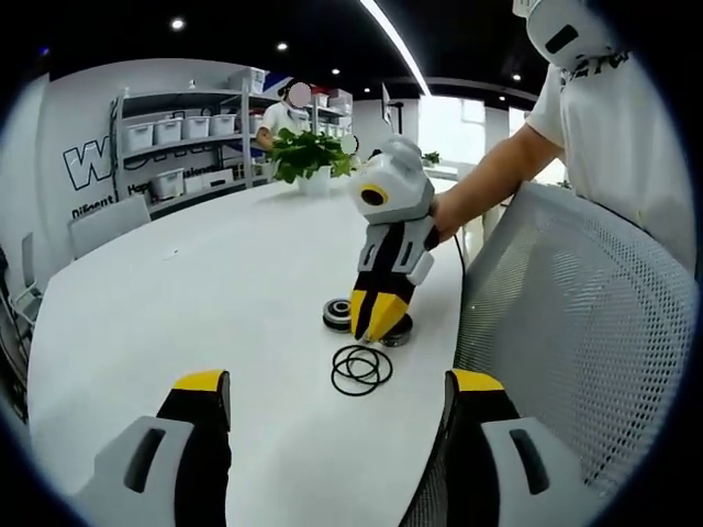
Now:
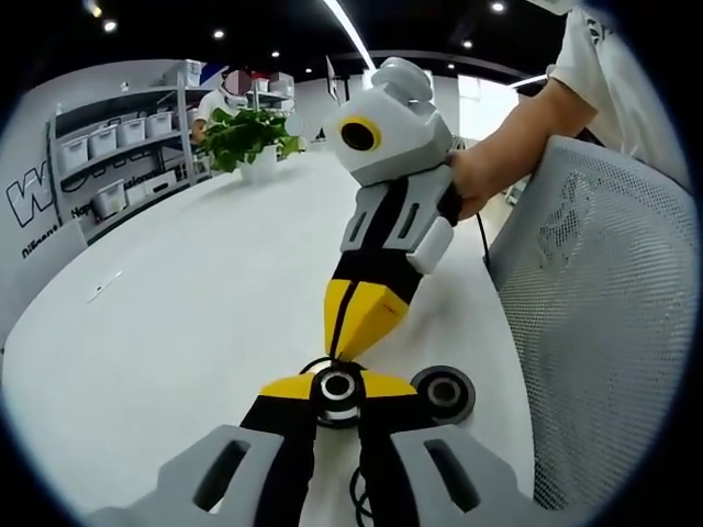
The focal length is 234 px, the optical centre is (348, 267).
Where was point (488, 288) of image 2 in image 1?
[456, 287]
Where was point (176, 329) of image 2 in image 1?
[247, 281]
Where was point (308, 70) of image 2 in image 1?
[366, 90]
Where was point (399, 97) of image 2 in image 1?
[400, 167]
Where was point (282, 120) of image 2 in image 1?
[338, 145]
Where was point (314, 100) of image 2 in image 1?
[370, 120]
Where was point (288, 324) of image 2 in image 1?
[322, 286]
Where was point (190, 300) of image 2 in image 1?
[258, 267]
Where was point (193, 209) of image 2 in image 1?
[256, 208]
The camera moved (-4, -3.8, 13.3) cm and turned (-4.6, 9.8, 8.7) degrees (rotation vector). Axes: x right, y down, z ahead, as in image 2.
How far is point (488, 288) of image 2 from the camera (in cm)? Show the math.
Match in image 1: (456, 287)
Lens distortion: too large to triangulate
Estimated depth: about 21.0 cm
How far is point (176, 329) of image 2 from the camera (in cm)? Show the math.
Match in image 1: (247, 281)
Lens distortion: too large to triangulate
Estimated depth: about 18.2 cm
